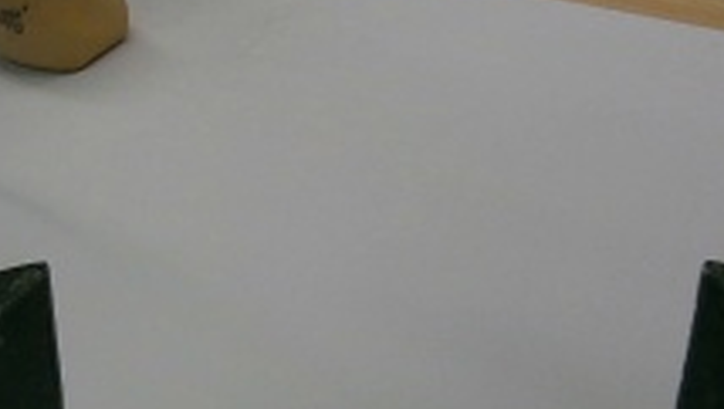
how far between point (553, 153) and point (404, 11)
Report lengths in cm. approx. 15.5 cm
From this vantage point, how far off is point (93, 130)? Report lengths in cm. approx. 34.5 cm
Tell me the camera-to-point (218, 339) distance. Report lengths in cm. approx. 24.0 cm
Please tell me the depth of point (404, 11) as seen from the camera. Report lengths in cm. approx. 43.0 cm
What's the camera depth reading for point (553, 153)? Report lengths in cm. approx. 31.6 cm
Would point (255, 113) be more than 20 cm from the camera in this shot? yes
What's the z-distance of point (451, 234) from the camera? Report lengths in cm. approx. 27.7 cm
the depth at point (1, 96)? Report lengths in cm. approx. 37.4 cm
